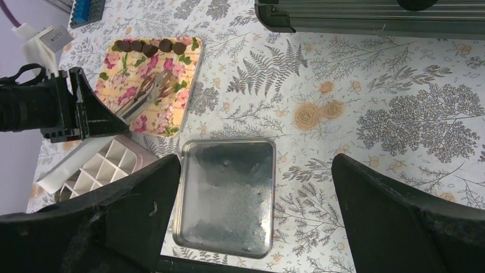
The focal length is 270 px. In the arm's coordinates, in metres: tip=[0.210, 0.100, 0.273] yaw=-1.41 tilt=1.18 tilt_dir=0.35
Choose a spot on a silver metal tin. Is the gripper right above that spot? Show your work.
Silver metal tin: pixel (226, 193)
Spot straight below the gripper: (334, 184)
Gap right in the image ≈ -0.181 m
Gap up in the image ≈ -0.013 m
Image right, in the arm's axes = (cos(yaw), sin(yaw)) = (cos(-1.41), sin(-1.41)) = (0.160, -0.987)
Image up, in the arm's axes = (-sin(yaw), cos(yaw)) = (0.987, 0.160)
Move = gap right * image right + gap up * image up = -0.181 * (0.160, -0.987) + (-0.013) * (0.987, 0.160) = (-0.042, 0.177) m
Target = tip + move = (0.210, 0.100) + (-0.042, 0.177) = (0.168, 0.277) m
Length of the move = sqrt((-0.042)^2 + 0.177^2) = 0.182 m
Lined up (within 0.02 m)? 0.182 >= 0.02, so no
